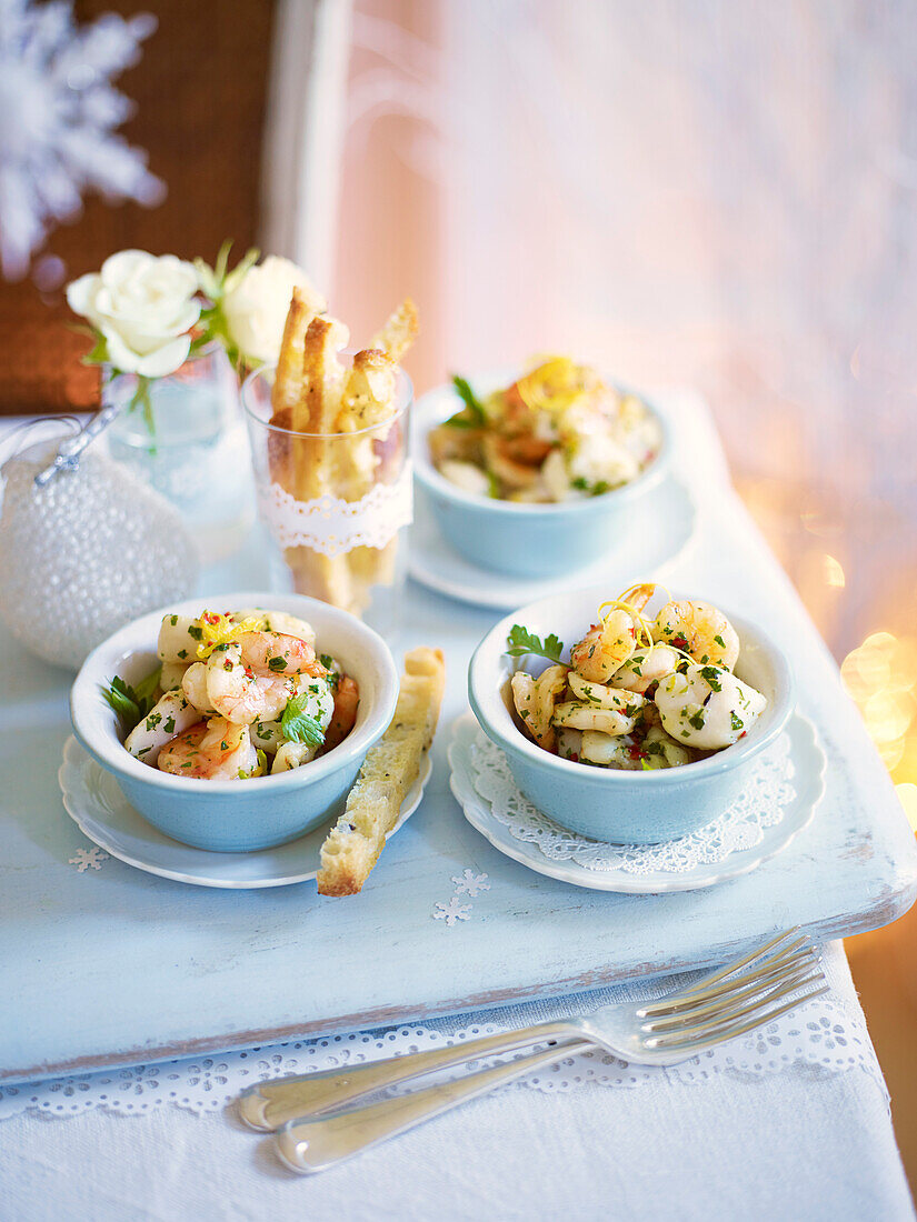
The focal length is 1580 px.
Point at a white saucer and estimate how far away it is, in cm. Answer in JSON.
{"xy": [647, 878], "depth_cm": 52.5}
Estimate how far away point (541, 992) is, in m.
0.513
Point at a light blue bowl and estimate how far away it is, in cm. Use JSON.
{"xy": [258, 794], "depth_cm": 51.0}
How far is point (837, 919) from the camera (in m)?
0.527
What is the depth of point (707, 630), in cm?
54.6
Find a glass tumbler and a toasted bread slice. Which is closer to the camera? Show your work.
Glass tumbler: pixel (335, 503), depth ≈ 60.5 cm
Toasted bread slice: pixel (384, 779), depth ≈ 54.7 cm
Depths: 54.7 < 60.5
Answer: toasted bread slice
